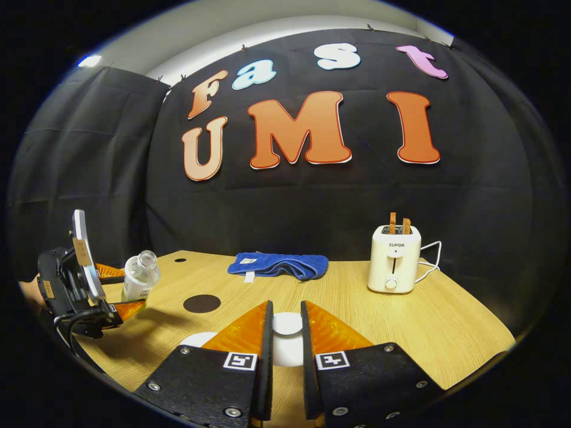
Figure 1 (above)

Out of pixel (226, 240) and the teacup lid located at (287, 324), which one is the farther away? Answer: Pixel (226, 240).
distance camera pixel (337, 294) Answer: 40.2 cm.
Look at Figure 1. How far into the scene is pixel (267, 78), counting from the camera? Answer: 58.3 cm.
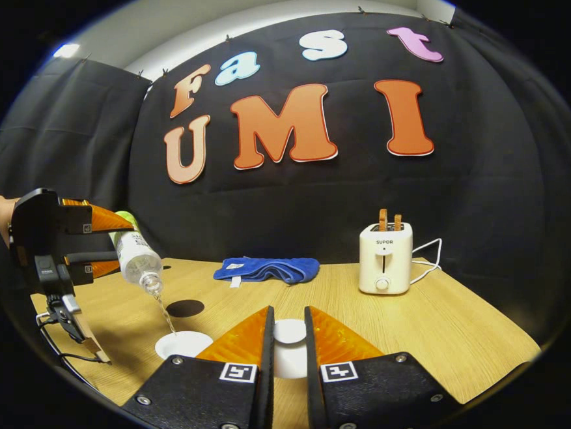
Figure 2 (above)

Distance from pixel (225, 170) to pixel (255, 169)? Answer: 11.7 cm.
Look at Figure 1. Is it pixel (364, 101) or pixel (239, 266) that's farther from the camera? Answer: Pixel (239, 266).
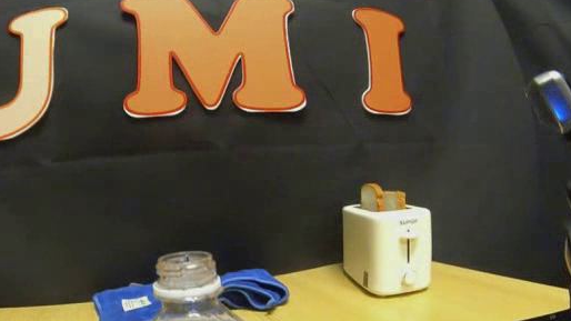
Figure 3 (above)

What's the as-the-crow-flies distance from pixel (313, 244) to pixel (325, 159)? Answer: 21.0 cm.
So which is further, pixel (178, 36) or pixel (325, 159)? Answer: Pixel (325, 159).
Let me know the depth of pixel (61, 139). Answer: 55.3 cm.
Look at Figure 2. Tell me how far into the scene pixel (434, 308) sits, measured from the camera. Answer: 26.9 cm.
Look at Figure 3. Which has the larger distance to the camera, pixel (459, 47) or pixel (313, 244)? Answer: Pixel (459, 47).
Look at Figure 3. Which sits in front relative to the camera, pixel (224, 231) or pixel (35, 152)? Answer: Pixel (35, 152).
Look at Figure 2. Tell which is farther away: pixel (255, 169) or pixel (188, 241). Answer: Pixel (188, 241).
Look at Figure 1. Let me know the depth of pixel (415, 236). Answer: 33.0 cm.
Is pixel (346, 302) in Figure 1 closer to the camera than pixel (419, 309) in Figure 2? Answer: No.
